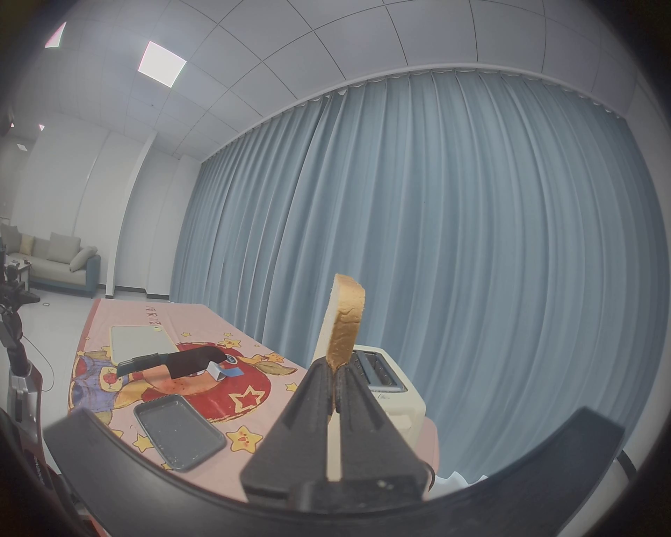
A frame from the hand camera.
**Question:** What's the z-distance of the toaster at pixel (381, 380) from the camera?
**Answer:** Approximately 9.2 inches.

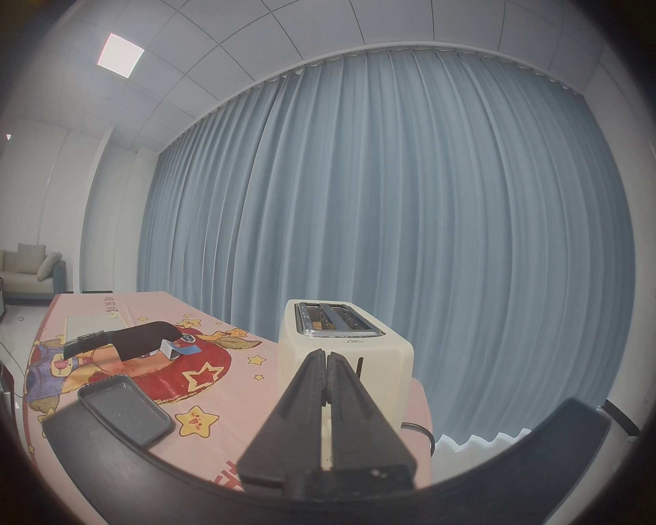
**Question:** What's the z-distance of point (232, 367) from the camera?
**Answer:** Approximately 12.1 inches.

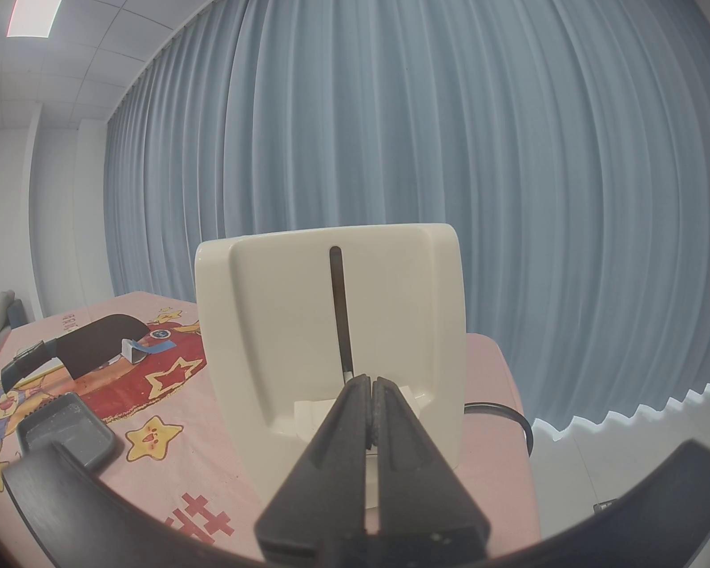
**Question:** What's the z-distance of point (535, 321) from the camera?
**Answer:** Approximately 27.4 inches.

